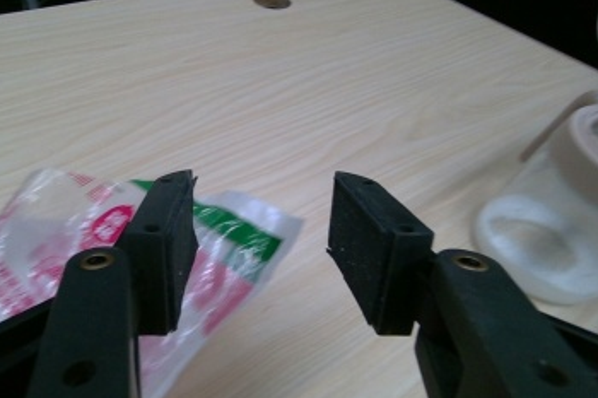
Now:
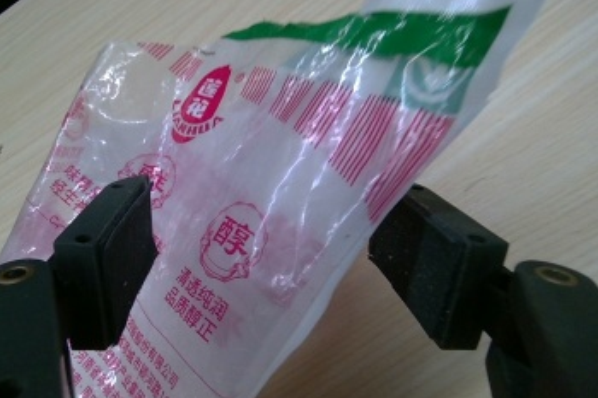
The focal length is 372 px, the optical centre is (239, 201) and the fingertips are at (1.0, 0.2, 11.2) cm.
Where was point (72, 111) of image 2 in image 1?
[6, 214]
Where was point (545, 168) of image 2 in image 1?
[306, 304]
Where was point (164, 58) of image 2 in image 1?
[85, 186]
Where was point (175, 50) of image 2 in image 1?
[93, 181]
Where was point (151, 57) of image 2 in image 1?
[76, 183]
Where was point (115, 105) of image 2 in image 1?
[39, 211]
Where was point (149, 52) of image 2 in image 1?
[75, 180]
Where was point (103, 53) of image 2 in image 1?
[39, 173]
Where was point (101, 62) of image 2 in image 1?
[37, 179]
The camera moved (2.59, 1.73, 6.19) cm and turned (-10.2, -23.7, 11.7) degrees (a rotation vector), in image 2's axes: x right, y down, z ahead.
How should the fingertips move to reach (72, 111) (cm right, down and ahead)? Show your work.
Match in image 1: (6, 214)
Lens distortion: small
With the camera's turn undone = (6, 214) rotated by (10.2, 23.7, -11.7) degrees = (184, 176)
Disparity in x = 184 - 72 = 112 px
Pixels from centre = 184 - 239 = -55 px
Depth = (focal length * move right - pixels from centre * move ahead) / disparity = (372 * 2.59 - (-55) * 6.19) / 112 = (963.48 - (-340.45)) / 112 = 1303.93 / 112 = 11.6 cm
Right of the camera = (x - centre x) * depth / focal length = (72 - 239) * 11.6 / 372 = -5.2 cm
Down from the camera = (y - centre y) * depth / focal length = (111 - 201) * 11.6 / 372 = -2.8 cm
Offset = (right, down, depth) - fingertips = (-5.2, -2.8, 11.6) - (1.0, 0.2, 11.2) = (-6.2, -3.0, 0.4) cm
Between the fingers? no
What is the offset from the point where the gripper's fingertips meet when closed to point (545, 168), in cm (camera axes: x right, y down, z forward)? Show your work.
Match in image 1: (306, 304)
Lens distortion: too large to triangulate
Depth: about 12.6 cm
Right of the camera: about 10.5 cm
Down from the camera: about -1.2 cm
Offset = (right, down, depth) - fingertips = (10.5, -1.2, 12.6) - (1.0, 0.2, 11.2) = (9.5, -1.4, 1.4) cm
Between the fingers? no
